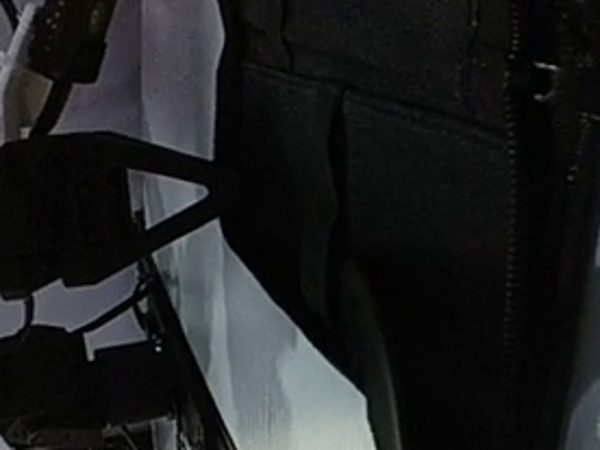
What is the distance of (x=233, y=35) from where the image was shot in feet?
1.006

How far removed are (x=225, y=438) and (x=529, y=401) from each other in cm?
35.9

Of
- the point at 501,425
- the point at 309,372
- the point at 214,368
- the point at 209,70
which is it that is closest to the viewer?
the point at 501,425

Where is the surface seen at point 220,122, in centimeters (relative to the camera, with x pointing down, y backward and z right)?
(-4.6, -33.1, -3.6)

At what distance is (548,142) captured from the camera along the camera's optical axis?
0.132 m

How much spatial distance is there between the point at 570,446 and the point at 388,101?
95 mm

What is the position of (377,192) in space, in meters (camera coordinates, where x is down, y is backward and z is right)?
(-0.009, -0.196, 0.020)

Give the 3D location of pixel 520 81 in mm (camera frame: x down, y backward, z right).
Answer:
(-27, -130, 39)

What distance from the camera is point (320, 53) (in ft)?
0.735

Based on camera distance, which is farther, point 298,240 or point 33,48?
point 33,48

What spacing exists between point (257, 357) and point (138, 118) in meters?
0.385

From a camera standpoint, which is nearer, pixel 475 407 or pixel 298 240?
pixel 475 407

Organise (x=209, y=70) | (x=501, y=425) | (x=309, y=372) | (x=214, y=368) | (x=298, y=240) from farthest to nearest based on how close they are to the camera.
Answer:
1. (x=214, y=368)
2. (x=209, y=70)
3. (x=309, y=372)
4. (x=298, y=240)
5. (x=501, y=425)

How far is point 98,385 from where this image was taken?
534mm

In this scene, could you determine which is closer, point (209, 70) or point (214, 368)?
point (209, 70)

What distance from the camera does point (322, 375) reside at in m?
0.279

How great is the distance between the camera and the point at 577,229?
5.13 inches

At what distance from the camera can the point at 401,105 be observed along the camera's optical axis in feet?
0.589

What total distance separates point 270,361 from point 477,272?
0.206 m

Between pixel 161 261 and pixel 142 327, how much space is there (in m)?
0.072

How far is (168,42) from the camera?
495 millimetres

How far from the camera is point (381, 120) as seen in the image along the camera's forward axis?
7.49 inches

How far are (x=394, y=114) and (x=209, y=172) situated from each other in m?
0.155
